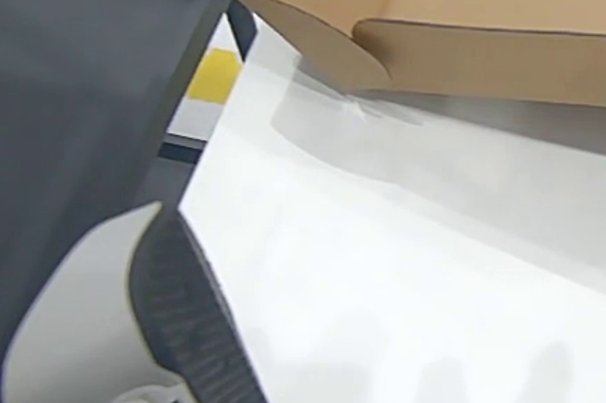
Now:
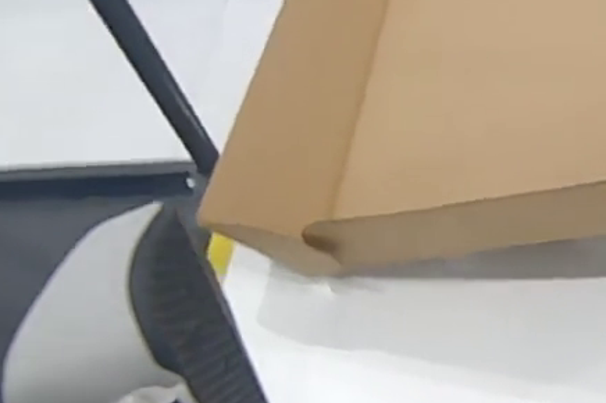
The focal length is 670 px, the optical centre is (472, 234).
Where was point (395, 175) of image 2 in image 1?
[456, 4]
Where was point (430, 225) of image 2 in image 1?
[502, 58]
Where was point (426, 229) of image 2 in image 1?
[496, 62]
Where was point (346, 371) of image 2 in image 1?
[362, 208]
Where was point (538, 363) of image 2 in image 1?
[578, 245]
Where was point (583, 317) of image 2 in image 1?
out of view
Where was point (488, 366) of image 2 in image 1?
[522, 236]
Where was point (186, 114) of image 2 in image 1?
out of view
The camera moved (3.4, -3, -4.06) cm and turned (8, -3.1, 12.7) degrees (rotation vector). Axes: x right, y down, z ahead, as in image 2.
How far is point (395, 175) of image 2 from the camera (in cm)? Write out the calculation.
In image 1: (456, 4)
Lens distortion: small
Without the rotation = (456, 4) rotated by (-8, 3.1, -12.7) degrees = (454, 109)
Shift in y = 109 − 175 = -66 px
Pixels from centre = 109 − 234 = -125 px
Depth = (focal length × move down − pixels from centre × move ahead) ÷ shift = (670 × (-3) − (-125) × (-4.06)) ÷ (-66) = (-2010 − 507.5) ÷ (-66) = -2517.5 ÷ (-66) = 38.1 cm
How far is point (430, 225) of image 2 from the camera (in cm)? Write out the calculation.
In image 1: (502, 58)
Lens distortion: small
Without the rotation = (502, 58) rotated by (-8, 3.1, -12.7) degrees = (509, 148)
Shift in x = 509 − 430 = 79 px
Pixels from centre = 509 − 472 = 37 px
Depth = (focal length × move right − pixels from centre × move ahead) ÷ shift = (670 × 3.4 − 37 × (-4.06)) ÷ 79 = (2278 − (-150.22)) ÷ 79 = 2428.22 ÷ 79 = 30.7 cm
